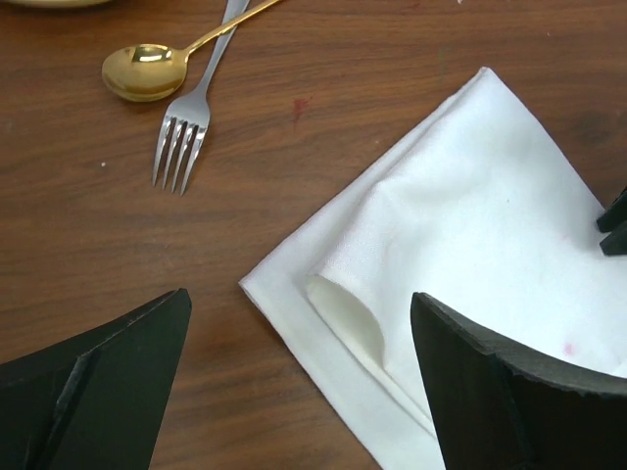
Find the depth of the spot at <105, 447>. -> 90mm
Looking at this photo, what's the depth of the spot at <103, 232>? -> 237mm
Compute the depth of the spot at <413, 95> in camera coordinates. -> 297mm
If you stretched a string from the spot at <439, 438> straight to the spot at <413, 95>, how long would it be? -> 254mm
Quick sanity check: the spot at <481, 443> more than 120mm out from the camera? (Y/N) -> N
From this vantage point, how far off is the spot at <30, 97>? -> 238mm
the depth at the spot at <174, 352>? -> 133mm
For this image, determine the depth of the spot at <439, 438>. -> 115mm
